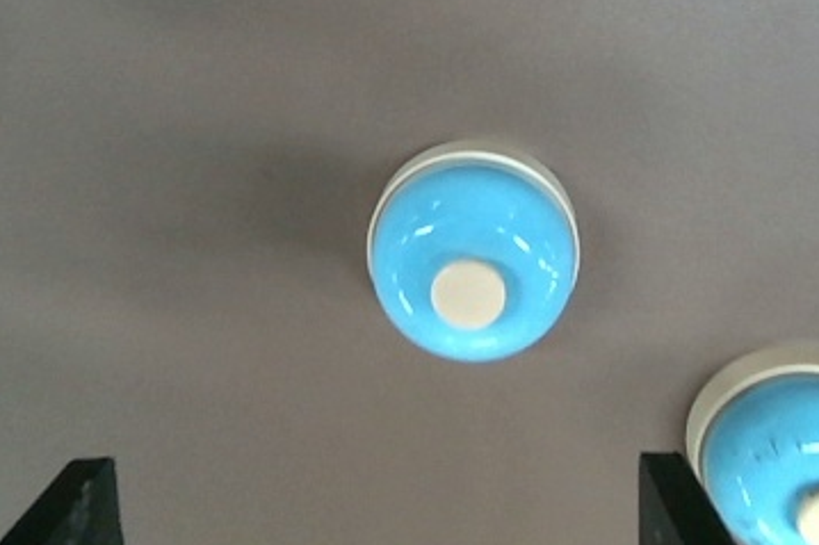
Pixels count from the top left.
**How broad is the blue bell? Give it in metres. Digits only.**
0.06

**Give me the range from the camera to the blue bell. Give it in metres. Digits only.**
0.23

